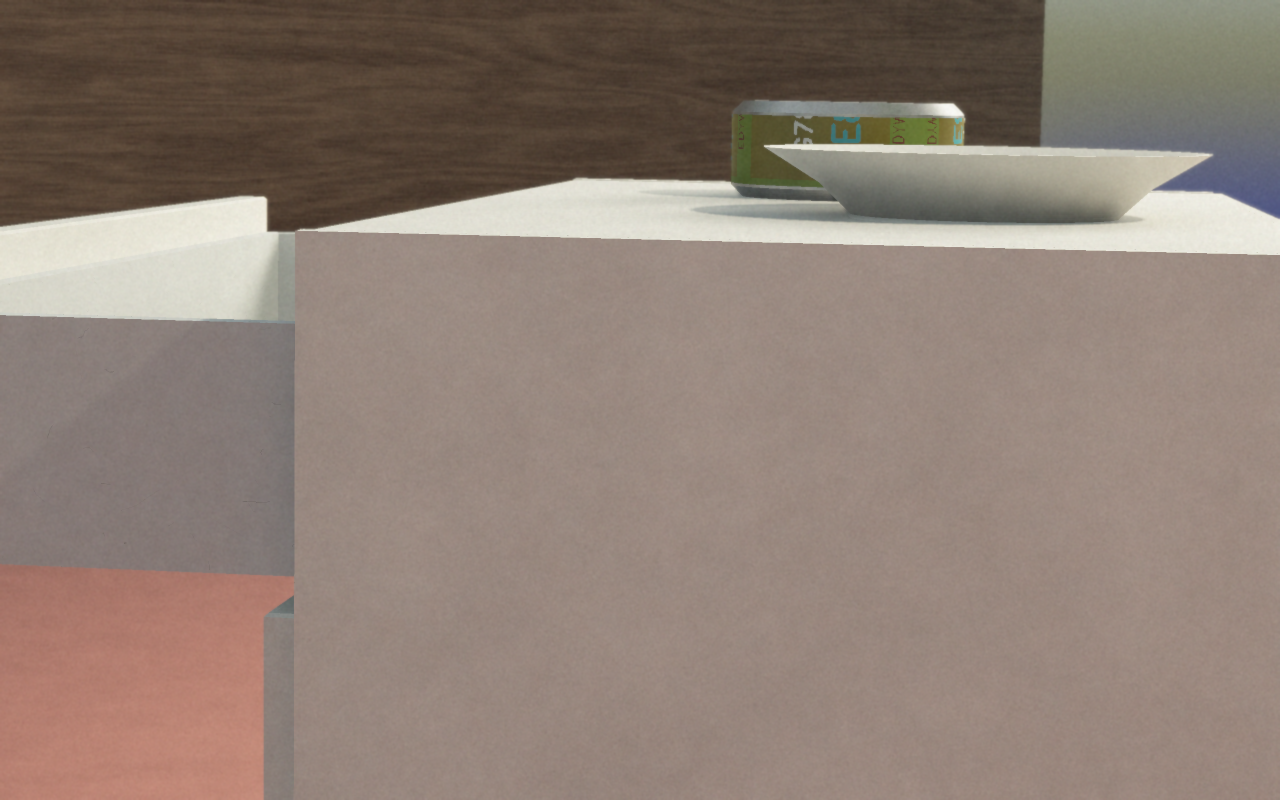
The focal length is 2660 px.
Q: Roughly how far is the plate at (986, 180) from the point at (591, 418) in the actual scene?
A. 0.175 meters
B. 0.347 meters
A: A. 0.175 meters
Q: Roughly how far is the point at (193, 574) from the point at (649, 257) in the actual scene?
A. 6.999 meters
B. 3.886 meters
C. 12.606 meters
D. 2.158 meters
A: D. 2.158 meters
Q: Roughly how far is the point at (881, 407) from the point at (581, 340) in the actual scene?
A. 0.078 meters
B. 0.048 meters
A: A. 0.078 meters
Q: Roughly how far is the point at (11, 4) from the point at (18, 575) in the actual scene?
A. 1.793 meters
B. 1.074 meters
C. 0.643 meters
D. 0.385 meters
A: A. 1.793 meters
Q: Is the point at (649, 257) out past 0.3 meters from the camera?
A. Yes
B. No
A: A. Yes
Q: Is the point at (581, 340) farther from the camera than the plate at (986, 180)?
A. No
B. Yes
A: A. No
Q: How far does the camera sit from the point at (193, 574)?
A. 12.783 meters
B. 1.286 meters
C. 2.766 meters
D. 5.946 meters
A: C. 2.766 meters
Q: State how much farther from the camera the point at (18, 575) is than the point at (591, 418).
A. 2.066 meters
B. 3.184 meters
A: A. 2.066 meters
